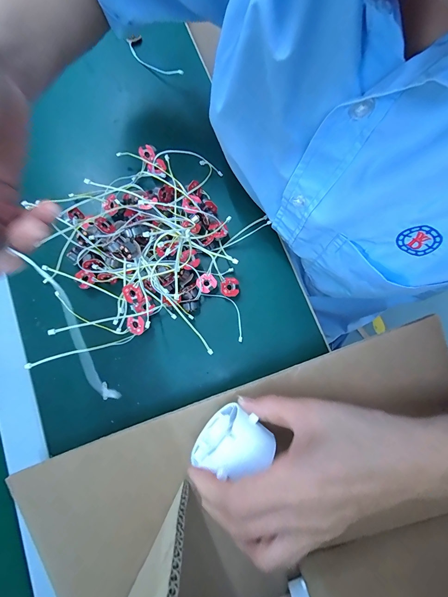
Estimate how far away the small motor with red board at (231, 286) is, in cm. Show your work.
Edge pixels: (229, 276), (229, 298)
Actual span ≈ 2.2 cm
Span in the image = 298 − 276 = 22 px
Focal length ≈ 290 px
Distance from the camera = focal length × actual span / span in the image = 290 × 2.2 / 22 = 29.0 cm
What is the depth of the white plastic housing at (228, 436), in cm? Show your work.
Edge pixels: (257, 416), (216, 477)
Actual span ≈ 5.0 cm
Span in the image = √((257 − 216)² + (477 − 416)²) = 73 px
Distance from the camera = focal length × actual span / span in the image = 290 × 5.0 / 73 = 19.9 cm
